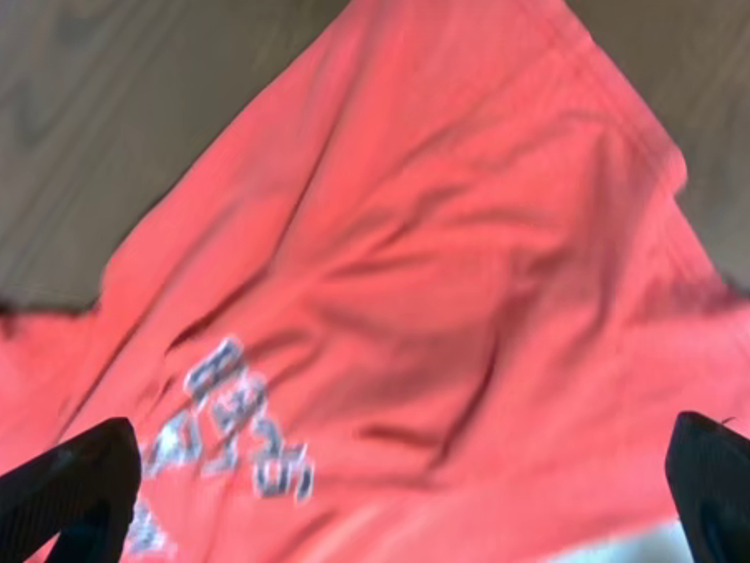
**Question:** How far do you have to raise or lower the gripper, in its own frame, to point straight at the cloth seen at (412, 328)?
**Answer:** down: 4.9 inches

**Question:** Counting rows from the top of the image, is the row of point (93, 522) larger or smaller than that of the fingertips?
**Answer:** larger

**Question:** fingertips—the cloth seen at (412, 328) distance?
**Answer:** about 10.9 inches

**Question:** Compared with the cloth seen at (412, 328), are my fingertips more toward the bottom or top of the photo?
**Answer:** bottom

